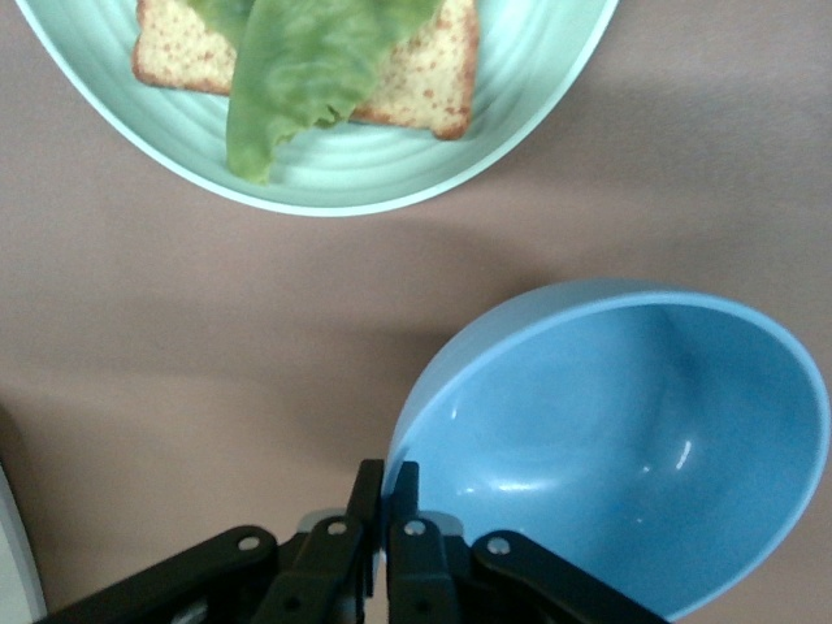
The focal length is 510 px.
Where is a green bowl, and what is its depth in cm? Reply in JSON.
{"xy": [347, 169], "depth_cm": 19.1}
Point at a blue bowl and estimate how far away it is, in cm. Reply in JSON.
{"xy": [637, 425], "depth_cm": 18.3}
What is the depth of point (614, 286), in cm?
12.8
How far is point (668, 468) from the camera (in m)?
0.177
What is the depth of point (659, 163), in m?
0.196
